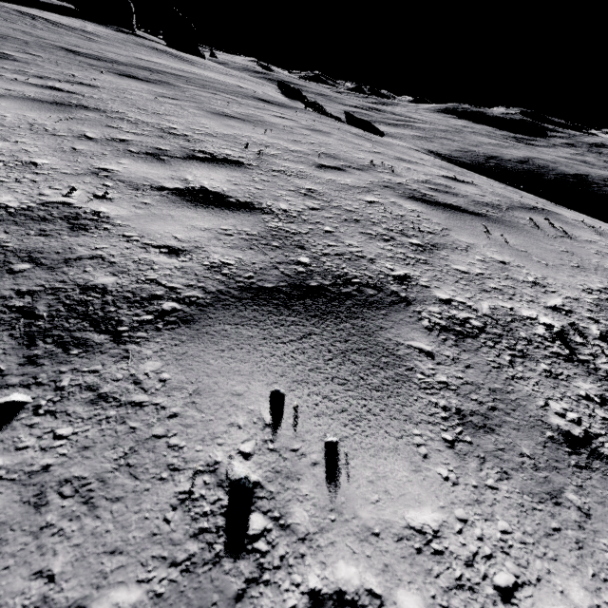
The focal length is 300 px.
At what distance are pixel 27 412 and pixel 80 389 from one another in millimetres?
104

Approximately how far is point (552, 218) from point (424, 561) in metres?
4.44

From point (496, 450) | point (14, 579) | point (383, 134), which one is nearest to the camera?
point (14, 579)

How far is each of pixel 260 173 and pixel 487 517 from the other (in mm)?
2760

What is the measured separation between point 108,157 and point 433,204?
289cm

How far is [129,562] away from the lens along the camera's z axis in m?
0.53

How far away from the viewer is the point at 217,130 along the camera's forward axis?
13.1 ft

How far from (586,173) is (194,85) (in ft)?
337

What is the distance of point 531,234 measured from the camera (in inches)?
115

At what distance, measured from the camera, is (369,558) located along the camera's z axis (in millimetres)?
604

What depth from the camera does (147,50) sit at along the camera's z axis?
23578 millimetres

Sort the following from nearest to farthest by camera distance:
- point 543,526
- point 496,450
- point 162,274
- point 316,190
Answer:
point 543,526 → point 496,450 → point 162,274 → point 316,190

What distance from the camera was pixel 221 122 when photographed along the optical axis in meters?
4.62

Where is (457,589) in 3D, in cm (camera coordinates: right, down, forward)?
(30, 56, 59)

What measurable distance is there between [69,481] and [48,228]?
119cm

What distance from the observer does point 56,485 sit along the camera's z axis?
60 cm

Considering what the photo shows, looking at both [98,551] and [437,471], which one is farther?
[437,471]

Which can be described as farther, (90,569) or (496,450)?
(496,450)

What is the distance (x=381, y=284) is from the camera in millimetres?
1519

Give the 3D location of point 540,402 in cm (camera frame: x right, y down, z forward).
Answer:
(82, 34, 106)

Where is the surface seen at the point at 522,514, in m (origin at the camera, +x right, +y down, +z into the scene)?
(0.53, 0.51, 0.73)

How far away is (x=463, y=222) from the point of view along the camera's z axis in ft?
9.04

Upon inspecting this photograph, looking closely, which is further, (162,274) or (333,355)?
(162,274)
